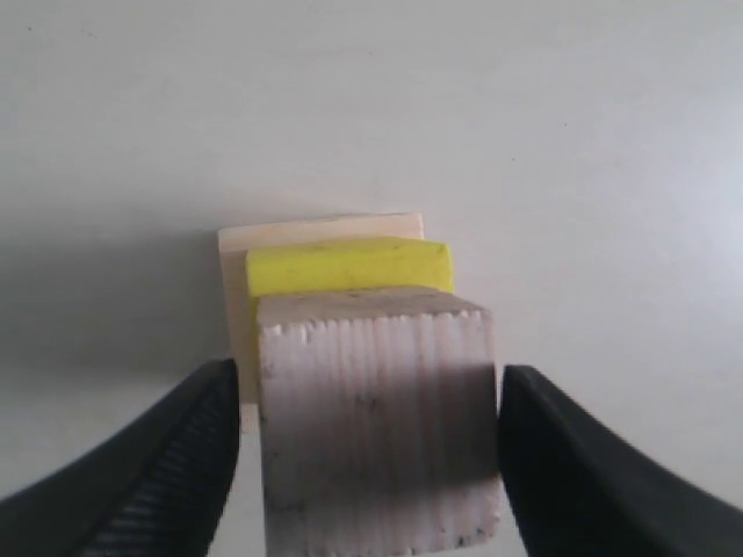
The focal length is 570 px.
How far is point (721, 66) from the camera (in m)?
0.349
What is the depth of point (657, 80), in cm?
34.0
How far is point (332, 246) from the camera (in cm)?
17.9
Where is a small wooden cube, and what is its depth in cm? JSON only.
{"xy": [377, 377], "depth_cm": 11.3}
